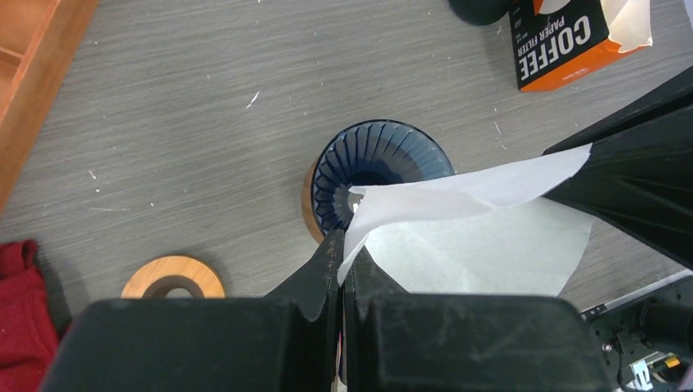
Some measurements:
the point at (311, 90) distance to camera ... 42.1 centimeters
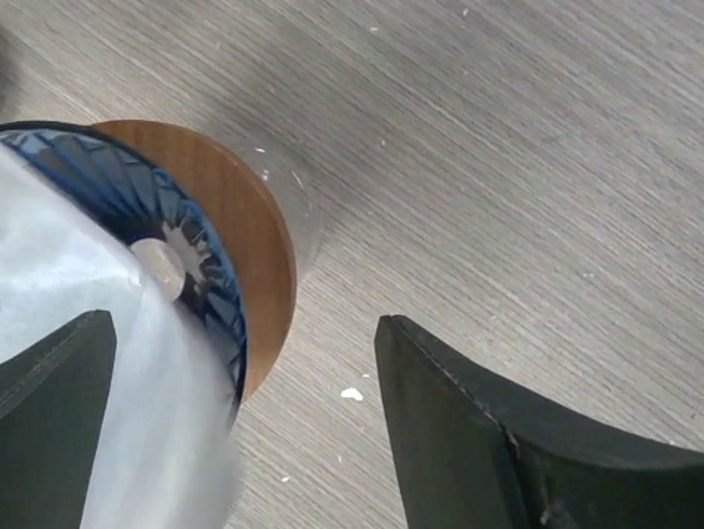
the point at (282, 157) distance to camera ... 32.3 centimeters
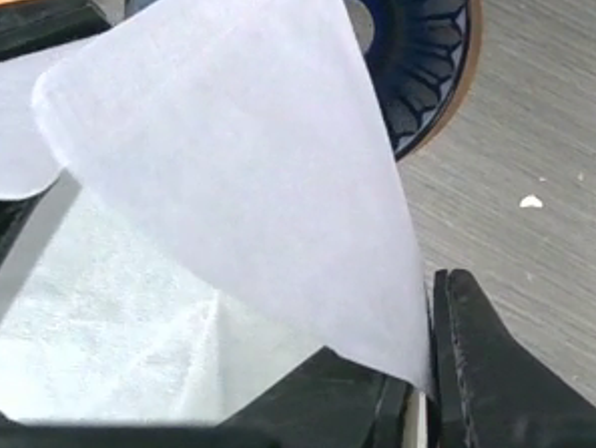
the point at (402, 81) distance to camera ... 25.9 centimeters
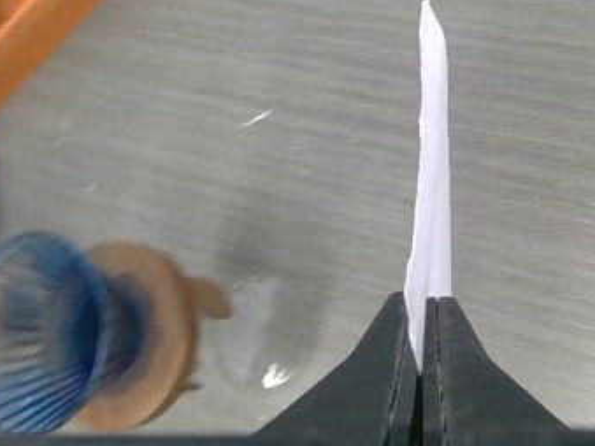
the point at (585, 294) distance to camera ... 43.6 centimeters
